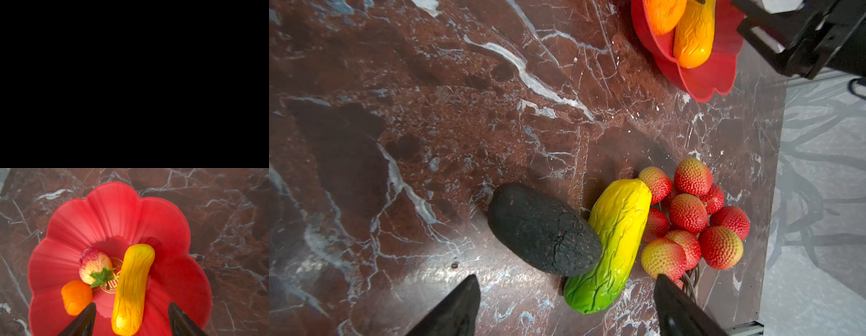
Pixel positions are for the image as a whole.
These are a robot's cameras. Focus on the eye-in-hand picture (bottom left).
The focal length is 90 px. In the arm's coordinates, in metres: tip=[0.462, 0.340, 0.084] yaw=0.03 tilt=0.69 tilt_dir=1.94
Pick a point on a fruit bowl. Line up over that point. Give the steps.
Fruit bowl: pixel (113, 211)
Going straight down, the gripper lands at: (135, 298)
Error right in the image ~ -0.038 m
Error up in the image ~ 0.125 m
Image right, in the arm's axes = (cos(yaw), sin(yaw)) = (cos(0.03), sin(0.03)) = (1.000, 0.030)
Image up, in the arm's axes = (-sin(yaw), cos(yaw)) = (-0.030, 1.000)
Move = error right * image right + error up * image up = -0.038 * (1.000, 0.030) + 0.125 * (-0.030, 1.000) = (-0.042, 0.124) m
Goal = tip + move = (0.462, 0.340) + (-0.042, 0.124) = (0.420, 0.464) m
Length of the move = sqrt((-0.042)**2 + 0.124**2) = 0.131 m
Lined up already (within 0.02 m)? 0.131 >= 0.02, so no
